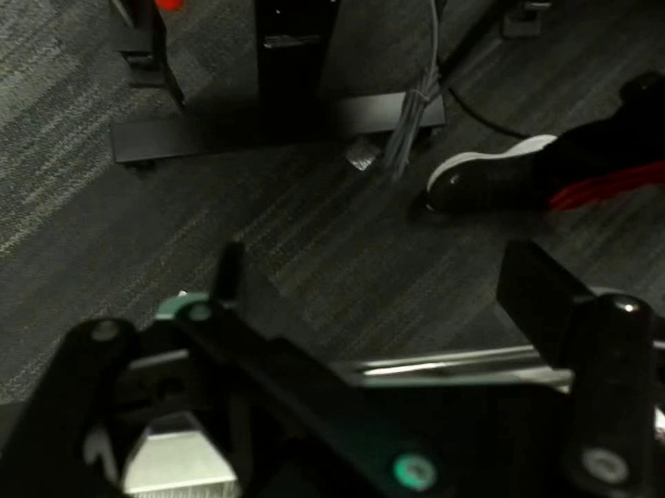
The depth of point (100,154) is 99.2 cm.
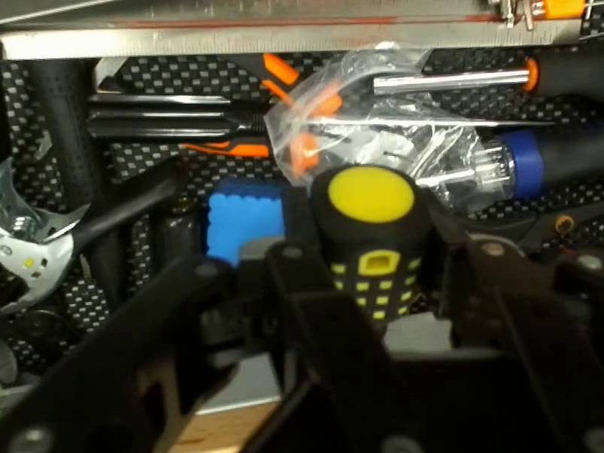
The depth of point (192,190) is 34.9 cm.
